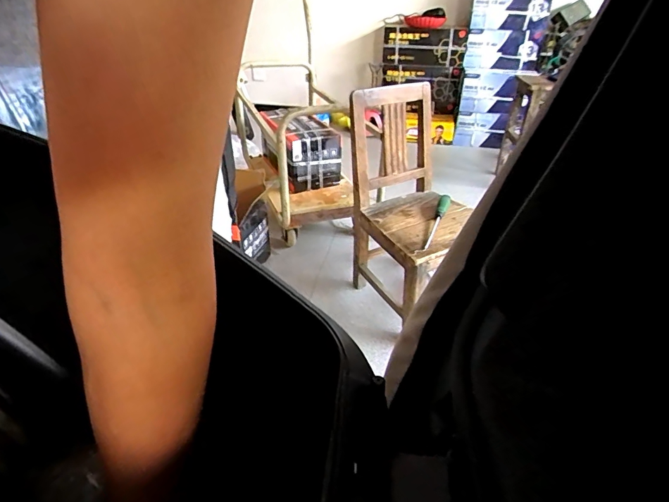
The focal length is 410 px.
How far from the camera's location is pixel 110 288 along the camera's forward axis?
184 mm

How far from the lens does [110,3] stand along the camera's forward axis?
11.7 centimetres

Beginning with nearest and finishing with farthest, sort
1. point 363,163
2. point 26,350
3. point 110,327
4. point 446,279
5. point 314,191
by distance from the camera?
1. point 110,327
2. point 446,279
3. point 26,350
4. point 363,163
5. point 314,191

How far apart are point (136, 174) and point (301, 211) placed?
1357 mm

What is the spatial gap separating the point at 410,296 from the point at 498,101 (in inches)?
72.34

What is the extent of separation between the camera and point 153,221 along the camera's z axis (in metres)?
0.162

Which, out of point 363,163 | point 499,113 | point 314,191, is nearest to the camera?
point 363,163

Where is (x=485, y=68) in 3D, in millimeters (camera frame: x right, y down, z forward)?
(924, -1113, 2517)

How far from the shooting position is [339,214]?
4.851 feet

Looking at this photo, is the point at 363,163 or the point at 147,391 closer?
the point at 147,391

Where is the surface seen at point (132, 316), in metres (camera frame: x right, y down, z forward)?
(-0.093, 0.030, 0.189)

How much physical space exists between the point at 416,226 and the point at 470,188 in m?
1.066

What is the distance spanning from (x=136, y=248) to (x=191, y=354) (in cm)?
6.3

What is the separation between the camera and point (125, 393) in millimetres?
199

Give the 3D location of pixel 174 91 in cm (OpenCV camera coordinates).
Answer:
(-5.3, -5.2, 13.5)

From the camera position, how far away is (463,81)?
2.540m

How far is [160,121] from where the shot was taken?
0.454 feet

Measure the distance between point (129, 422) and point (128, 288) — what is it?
71mm

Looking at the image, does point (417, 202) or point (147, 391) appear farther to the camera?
point (417, 202)

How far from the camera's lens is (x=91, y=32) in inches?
4.82

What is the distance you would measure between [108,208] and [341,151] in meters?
1.467

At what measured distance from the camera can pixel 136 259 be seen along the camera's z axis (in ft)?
0.575
